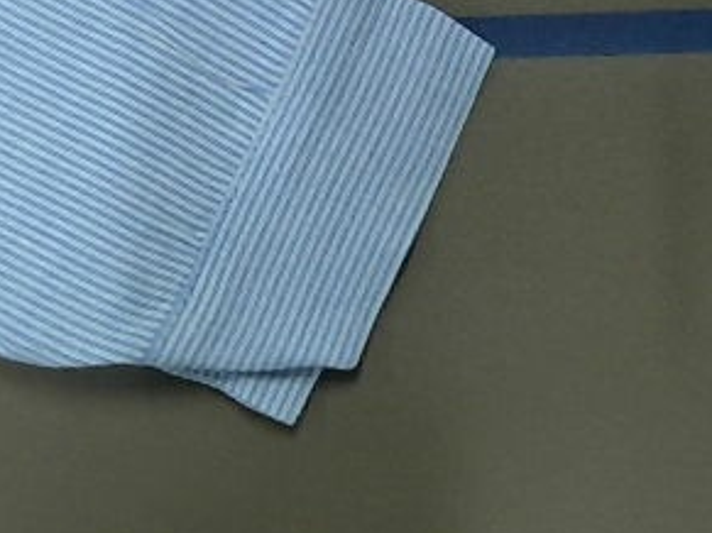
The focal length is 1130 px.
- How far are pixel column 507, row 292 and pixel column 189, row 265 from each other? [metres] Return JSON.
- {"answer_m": 0.076}
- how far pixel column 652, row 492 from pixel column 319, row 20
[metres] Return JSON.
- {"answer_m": 0.138}
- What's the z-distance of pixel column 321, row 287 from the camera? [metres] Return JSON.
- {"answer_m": 0.271}
